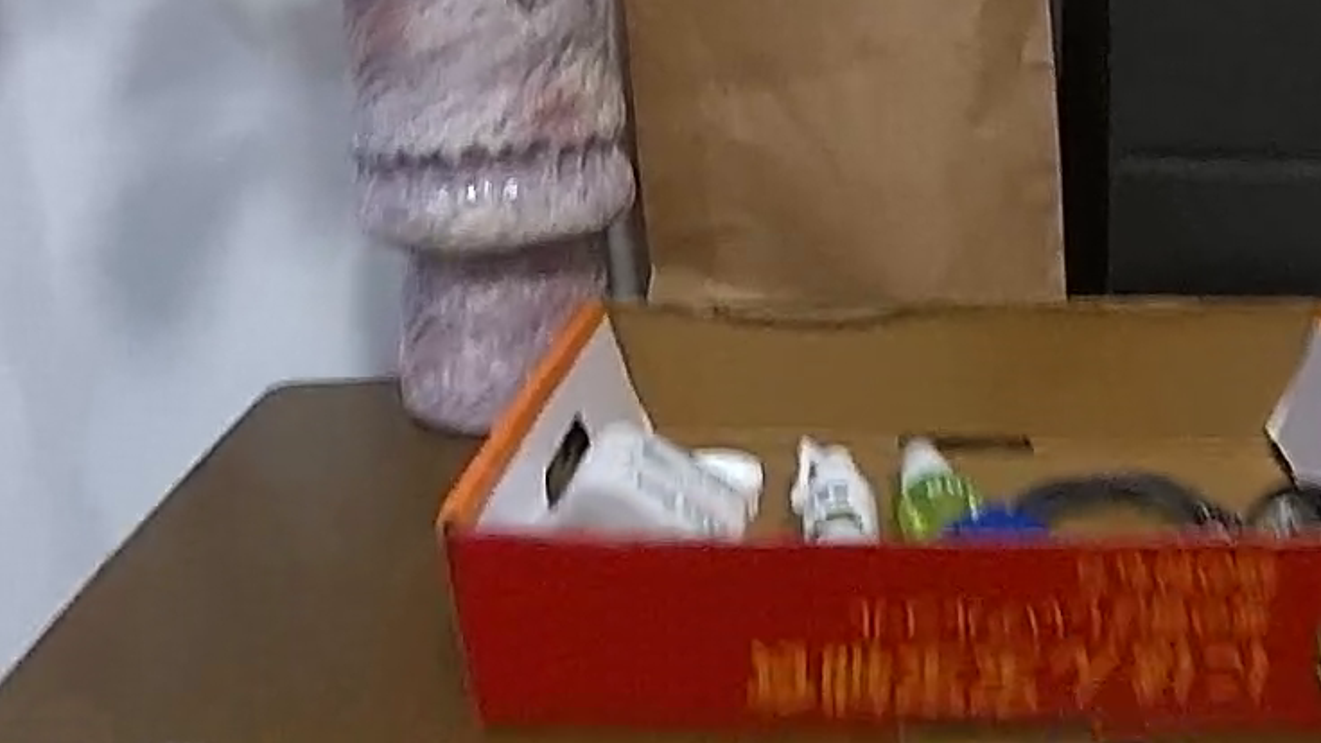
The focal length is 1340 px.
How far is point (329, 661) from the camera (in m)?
0.463
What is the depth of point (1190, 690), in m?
0.374
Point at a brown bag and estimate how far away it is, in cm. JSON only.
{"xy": [844, 99], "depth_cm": 62.2}
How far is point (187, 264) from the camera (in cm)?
76.0
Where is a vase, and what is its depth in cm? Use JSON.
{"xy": [485, 34], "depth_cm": 56.8}
